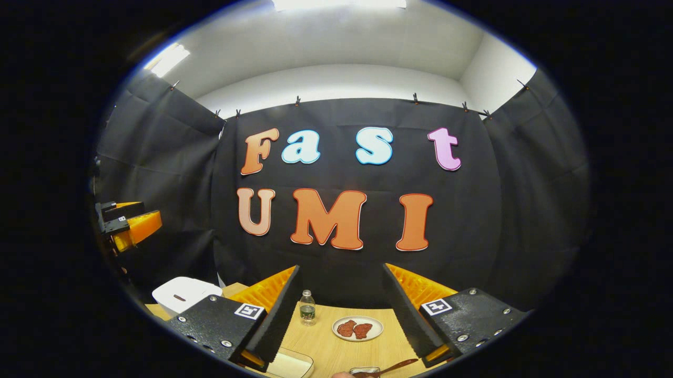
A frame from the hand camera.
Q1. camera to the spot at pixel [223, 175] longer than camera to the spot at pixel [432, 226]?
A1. Yes.

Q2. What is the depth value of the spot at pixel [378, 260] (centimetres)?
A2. 72.8 centimeters.

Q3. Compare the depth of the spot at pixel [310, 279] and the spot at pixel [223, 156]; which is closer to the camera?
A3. The spot at pixel [310, 279].

